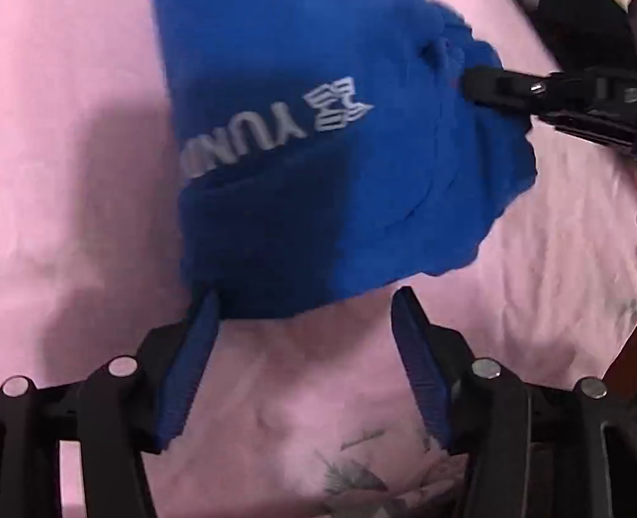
- Depth of the spot at column 180, row 389 from the viewer, in inches? Digits only.
= 3.3
- Checking: how far is the spot at column 20, row 373 from the spot at column 35, row 116, in inches? Digits only.
= 4.4
- Tell me the depth offset from the spot at column 35, row 116 to the spot at column 545, row 314. Give it in inches. Digits only.
= 4.5
- Checking: how far is the spot at column 20, row 373 from my camera right now, in inches? Digits only.
= 4.5
- How far is the spot at column 61, row 52 from me, looking through this camera, in inches? Digits only.
= 5.4
- Which lies at the greater depth: the spot at column 56, row 457 or the spot at column 94, row 82?
= spot at column 94, row 82
